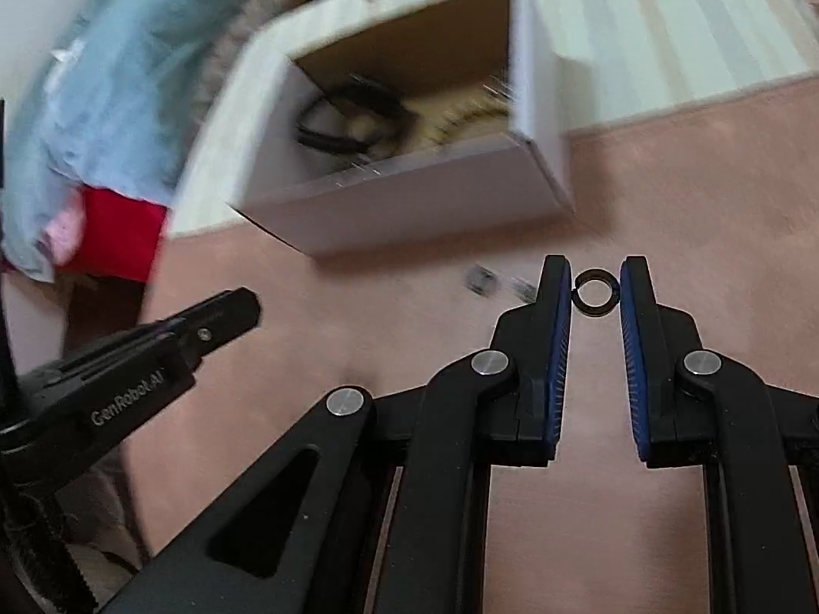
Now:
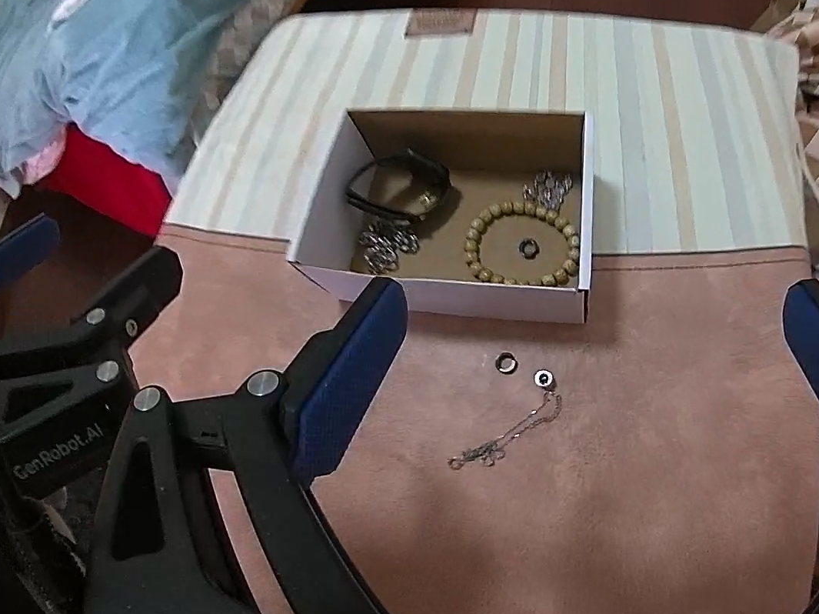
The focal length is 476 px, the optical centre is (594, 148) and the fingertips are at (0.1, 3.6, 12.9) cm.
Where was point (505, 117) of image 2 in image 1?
[434, 10]
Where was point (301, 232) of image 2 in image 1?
[249, 178]
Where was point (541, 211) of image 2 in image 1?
[501, 103]
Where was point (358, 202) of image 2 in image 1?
[309, 139]
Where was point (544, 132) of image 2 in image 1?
[482, 17]
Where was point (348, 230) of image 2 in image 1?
[304, 171]
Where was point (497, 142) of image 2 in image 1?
[439, 45]
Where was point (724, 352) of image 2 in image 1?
[753, 210]
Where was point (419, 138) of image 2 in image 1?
[361, 64]
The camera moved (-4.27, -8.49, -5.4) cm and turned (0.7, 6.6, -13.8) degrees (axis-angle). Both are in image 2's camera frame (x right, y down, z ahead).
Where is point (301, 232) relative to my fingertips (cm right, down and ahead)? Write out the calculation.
In image 1: (249, 178)
Lens distortion: too large to triangulate
Estimated depth ≈ 24.6 cm
Right of the camera ≈ -17.8 cm
Down from the camera ≈ 5.1 cm
From the fingertips = (right, down, depth) - fingertips = (-17.8, 5.1, 24.6) - (0.1, 3.6, 12.9) = (-17.9, 1.5, 11.7) cm
Between the fingers? no
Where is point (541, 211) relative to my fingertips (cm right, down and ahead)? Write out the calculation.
In image 1: (501, 103)
Lens distortion: small
Corrected for the turn = (501, 103) rotated by (-0.7, -6.6, 13.8) degrees = (456, 79)
Disparity in y = 79 - 211 = -132 px
Pixels from centre = 79 - 148 = -69 px
Depth = (focal length × move down - pixels from centre × move ahead) / disparity = (476 × (-8.49) - (-69) × (-5.4)) / (-132) = (-4041.24 - 372.6) / (-132) = -4413.84 / (-132) = 33.4 cm
Right of the camera = (x - centre x) × depth / focal length = (541 - 594) × 33.4 / 476 = -3.7 cm
Down from the camera = (y - centre y) × depth / focal length = (211 - 148) × 33.4 / 476 = 4.4 cm
From the fingertips = (right, down, depth) - fingertips = (-3.7, 4.4, 33.4) - (0.1, 3.6, 12.9) = (-3.8, 0.8, 20.5) cm
Between the fingers? no
